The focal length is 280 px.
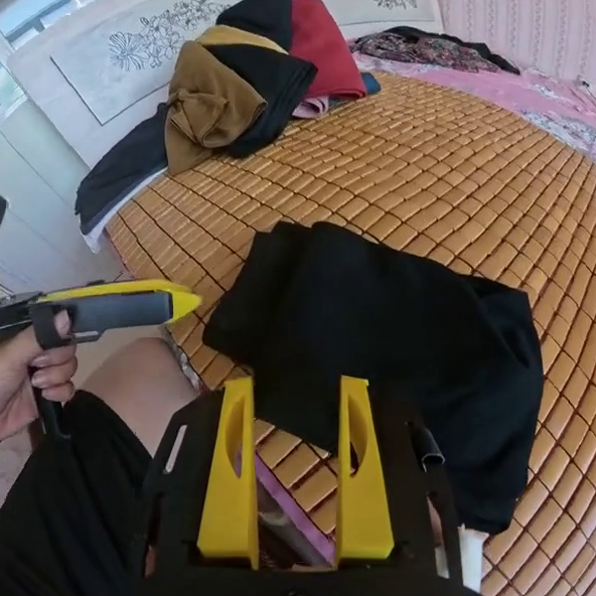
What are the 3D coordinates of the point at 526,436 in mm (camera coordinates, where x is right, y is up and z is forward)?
(172, -89, 150)

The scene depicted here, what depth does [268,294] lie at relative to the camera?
268 mm

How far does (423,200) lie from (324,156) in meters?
0.162

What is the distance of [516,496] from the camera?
5.11 inches

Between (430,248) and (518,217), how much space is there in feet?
0.479

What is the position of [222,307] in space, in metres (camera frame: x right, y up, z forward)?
(-0.072, -0.007, 0.270)

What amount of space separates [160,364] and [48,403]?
4.69 inches

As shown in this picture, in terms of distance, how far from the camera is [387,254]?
0.256m

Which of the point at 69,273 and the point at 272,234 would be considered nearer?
the point at 272,234

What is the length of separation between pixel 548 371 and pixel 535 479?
9.5 centimetres

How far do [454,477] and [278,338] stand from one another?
0.566 ft

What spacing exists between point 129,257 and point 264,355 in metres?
0.294

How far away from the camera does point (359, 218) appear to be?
1.020ft

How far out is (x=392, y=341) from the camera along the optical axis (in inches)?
8.20

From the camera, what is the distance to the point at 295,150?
427 millimetres

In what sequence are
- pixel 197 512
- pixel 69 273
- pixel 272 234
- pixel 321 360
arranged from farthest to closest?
pixel 69 273 → pixel 272 234 → pixel 321 360 → pixel 197 512

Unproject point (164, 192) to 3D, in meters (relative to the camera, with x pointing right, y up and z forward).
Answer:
(-0.224, 0.192, 0.455)

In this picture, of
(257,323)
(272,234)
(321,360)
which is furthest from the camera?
(272,234)

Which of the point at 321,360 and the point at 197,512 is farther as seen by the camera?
the point at 321,360

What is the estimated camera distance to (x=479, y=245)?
269 mm

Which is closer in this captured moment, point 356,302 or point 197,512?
point 197,512

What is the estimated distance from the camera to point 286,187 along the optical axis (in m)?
0.371

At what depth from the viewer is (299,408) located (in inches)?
7.80
